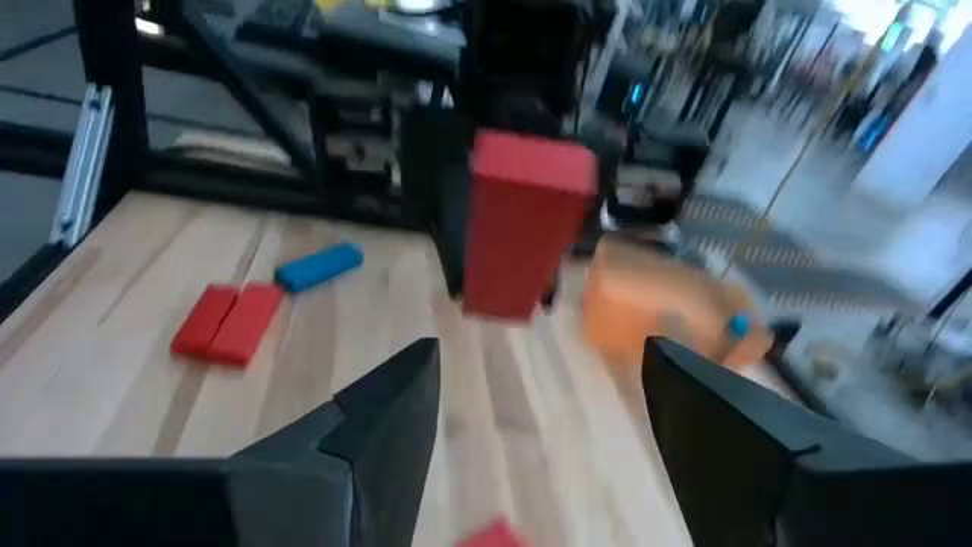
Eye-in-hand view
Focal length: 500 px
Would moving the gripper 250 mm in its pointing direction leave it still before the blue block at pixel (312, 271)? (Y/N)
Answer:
Y
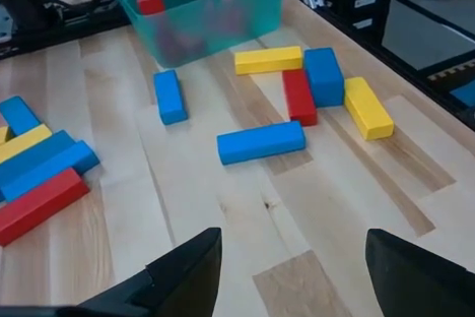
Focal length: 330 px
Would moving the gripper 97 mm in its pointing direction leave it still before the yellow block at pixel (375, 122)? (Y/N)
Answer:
Y
